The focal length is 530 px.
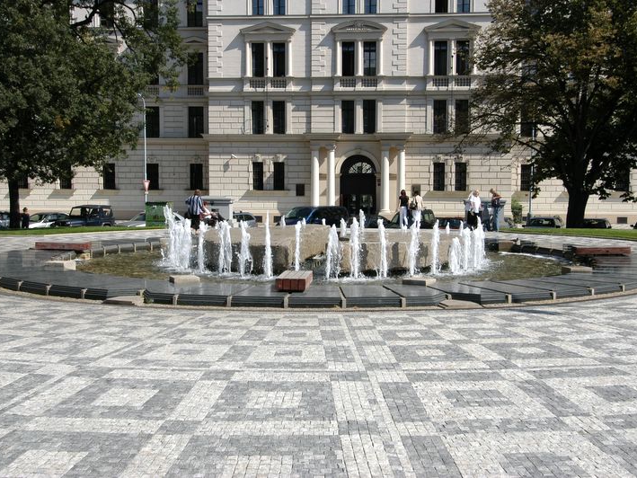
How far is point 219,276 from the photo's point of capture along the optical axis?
12190 millimetres

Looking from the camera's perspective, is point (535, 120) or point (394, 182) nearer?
point (535, 120)

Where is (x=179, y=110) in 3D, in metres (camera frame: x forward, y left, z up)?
(41.50, 10.77, 9.97)

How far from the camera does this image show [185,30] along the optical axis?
4149 centimetres

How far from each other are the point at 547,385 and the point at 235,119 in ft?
119

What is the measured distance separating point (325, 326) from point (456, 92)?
3371cm

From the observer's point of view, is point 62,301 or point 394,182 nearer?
point 62,301

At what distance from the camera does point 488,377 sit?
508 centimetres

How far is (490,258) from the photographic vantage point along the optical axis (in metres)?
15.5

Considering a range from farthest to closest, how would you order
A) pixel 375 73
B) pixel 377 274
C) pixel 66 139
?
pixel 375 73 > pixel 66 139 > pixel 377 274

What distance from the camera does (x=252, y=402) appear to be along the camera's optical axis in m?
4.50

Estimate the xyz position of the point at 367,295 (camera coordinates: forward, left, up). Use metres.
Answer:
(8.73, -0.79, -0.92)

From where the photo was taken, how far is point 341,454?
11.8 feet

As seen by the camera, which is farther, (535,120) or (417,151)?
(417,151)

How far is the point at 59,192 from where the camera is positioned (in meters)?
41.1

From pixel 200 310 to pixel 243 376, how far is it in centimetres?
361

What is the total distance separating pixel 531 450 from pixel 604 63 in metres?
24.5

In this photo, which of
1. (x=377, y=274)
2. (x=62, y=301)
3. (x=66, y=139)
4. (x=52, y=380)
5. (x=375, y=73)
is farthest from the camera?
(x=375, y=73)

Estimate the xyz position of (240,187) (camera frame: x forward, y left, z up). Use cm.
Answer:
(3950, 576, 381)

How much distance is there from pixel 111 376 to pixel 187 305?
12.2ft

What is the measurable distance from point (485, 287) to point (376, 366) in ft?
15.3

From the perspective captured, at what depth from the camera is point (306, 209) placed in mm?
25351

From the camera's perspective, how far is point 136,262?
1444cm
